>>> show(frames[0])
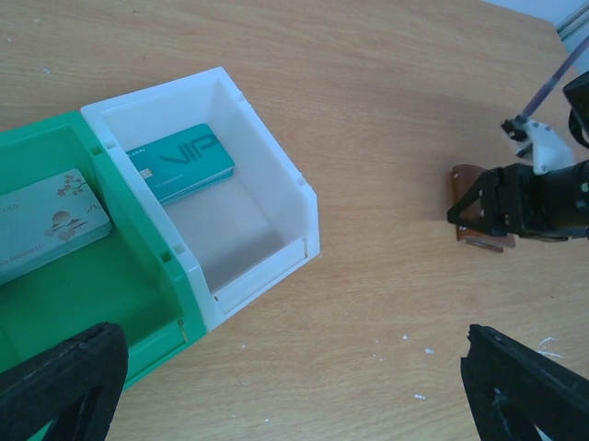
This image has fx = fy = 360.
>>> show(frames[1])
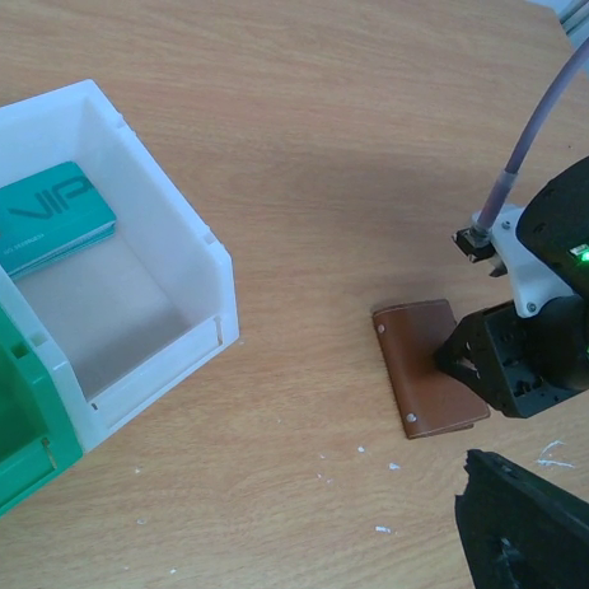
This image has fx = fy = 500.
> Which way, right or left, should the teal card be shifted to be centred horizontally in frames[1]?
Right
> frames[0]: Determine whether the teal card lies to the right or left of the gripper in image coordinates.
Left
